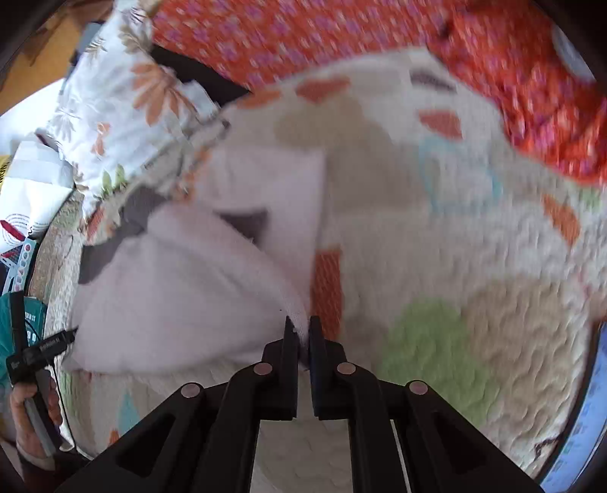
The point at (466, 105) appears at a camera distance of 194 millimeters.
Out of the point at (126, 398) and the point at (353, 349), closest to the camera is the point at (353, 349).
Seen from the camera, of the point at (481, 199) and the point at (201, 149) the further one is the point at (201, 149).
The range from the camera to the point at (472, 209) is 153 millimeters.
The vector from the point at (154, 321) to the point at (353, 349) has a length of 167 millimeters.
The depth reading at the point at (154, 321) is 173 millimeters.
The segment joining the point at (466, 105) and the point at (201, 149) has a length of 386 millimeters.
